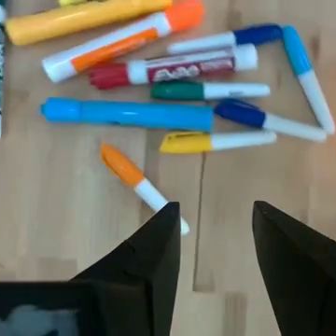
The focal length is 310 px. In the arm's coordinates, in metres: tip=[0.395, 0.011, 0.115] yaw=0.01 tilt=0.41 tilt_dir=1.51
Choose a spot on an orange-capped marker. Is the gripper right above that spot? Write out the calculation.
Orange-capped marker: at (142, 187)
Spot straight below the gripper: (202, 199)
Error right in the picture: about -0.044 m
Error up in the picture: about 0.009 m
Picture right, in the arm's axes = (cos(yaw), sin(yaw)) = (cos(0.01), sin(0.01)) = (1.000, 0.010)
Picture up, in the arm's axes = (-sin(yaw), cos(yaw)) = (-0.010, 1.000)
Move = error right * picture right + error up * picture up = -0.044 * (1.000, 0.010) + 0.009 * (-0.010, 1.000) = (-0.044, 0.009) m
New position = tip + move = (0.395, 0.011) + (-0.044, 0.009) = (0.351, 0.020) m
Length of the move = sqrt((-0.044)^2 + 0.009^2) = 0.045 m
Lined up (within 0.02 m)? 0.045 >= 0.02, so no
